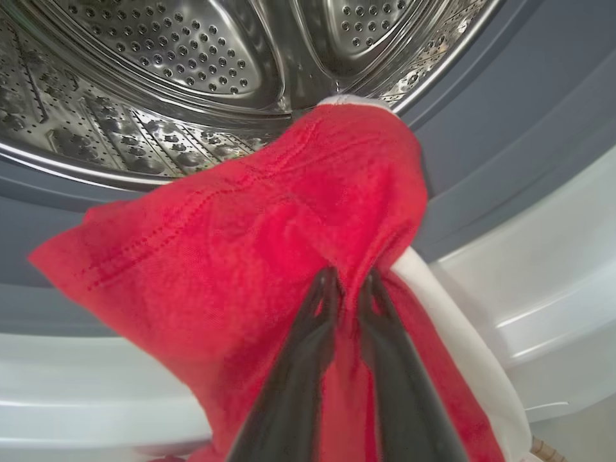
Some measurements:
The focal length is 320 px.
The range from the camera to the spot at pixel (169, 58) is 373 mm.
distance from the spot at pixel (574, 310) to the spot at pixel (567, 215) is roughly 56 mm
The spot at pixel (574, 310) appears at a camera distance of 118 mm.
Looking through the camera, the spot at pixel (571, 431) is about 308 mm away.
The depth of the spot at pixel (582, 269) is 108 mm.
